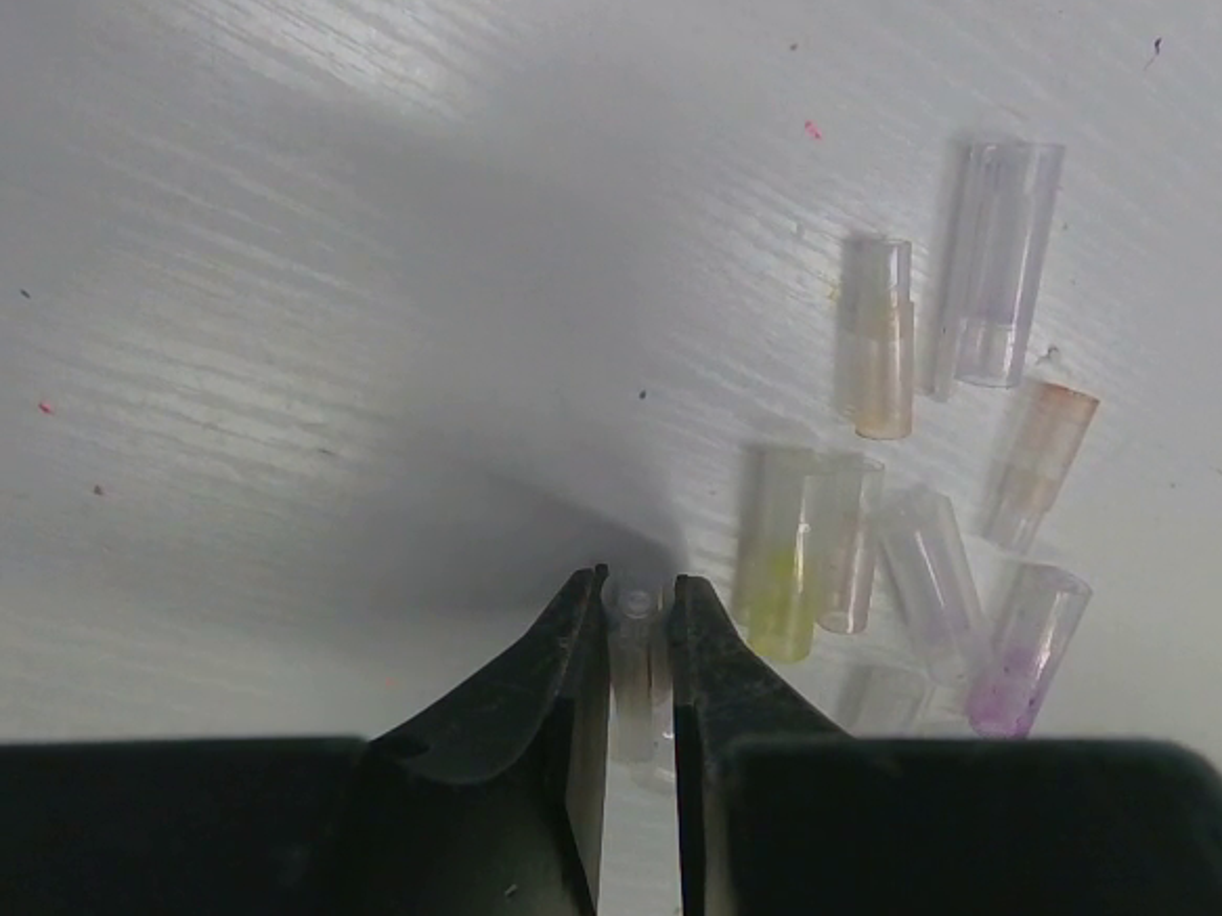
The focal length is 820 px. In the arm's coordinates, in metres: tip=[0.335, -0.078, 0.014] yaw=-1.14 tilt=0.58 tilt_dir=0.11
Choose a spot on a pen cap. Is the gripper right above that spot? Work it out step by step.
Pen cap: pixel (1044, 604)
Going straight down, the gripper lands at: (644, 589)
Gap right in the image: about 0.083 m
Gap up in the image: about -0.013 m
Image right, in the arm's axes = (cos(yaw), sin(yaw)) = (cos(-1.14), sin(-1.14)) = (0.418, -0.909)
Image up, in the arm's axes = (-sin(yaw), cos(yaw)) = (0.909, 0.418)
Move = gap right * image right + gap up * image up = 0.083 * (0.418, -0.909) + (-0.013) * (0.909, 0.418) = (0.023, -0.081) m
New position = tip + move = (0.335, -0.078) + (0.023, -0.081) = (0.358, -0.159) m
Length of the move = sqrt(0.023^2 + (-0.081)^2) = 0.084 m
Lined up (within 0.02 m)? 0.084 >= 0.02, so no
